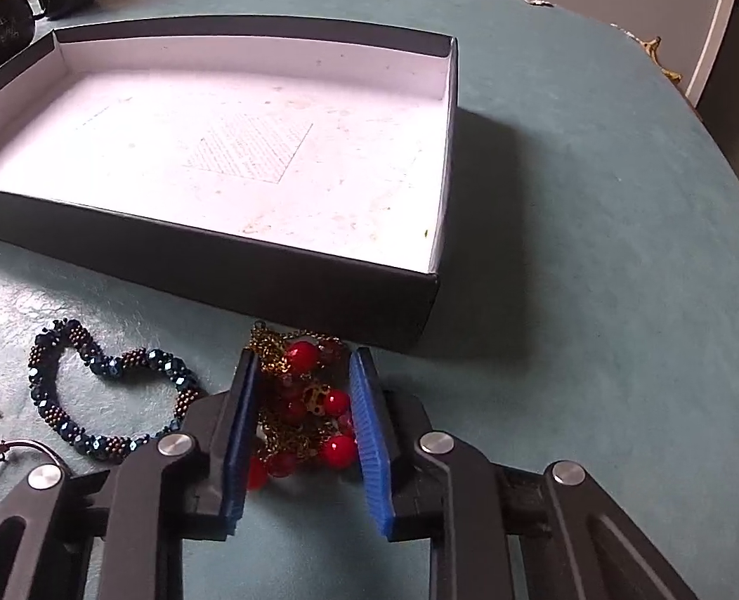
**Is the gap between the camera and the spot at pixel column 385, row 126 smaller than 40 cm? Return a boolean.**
true

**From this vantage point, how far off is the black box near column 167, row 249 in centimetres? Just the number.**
12.0

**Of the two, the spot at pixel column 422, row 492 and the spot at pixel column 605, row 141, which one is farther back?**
spot at pixel column 605, row 141

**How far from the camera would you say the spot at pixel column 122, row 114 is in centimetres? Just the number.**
20.6

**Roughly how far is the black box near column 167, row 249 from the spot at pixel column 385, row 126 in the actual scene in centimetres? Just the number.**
13.6

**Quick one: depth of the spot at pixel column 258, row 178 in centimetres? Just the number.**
18.0

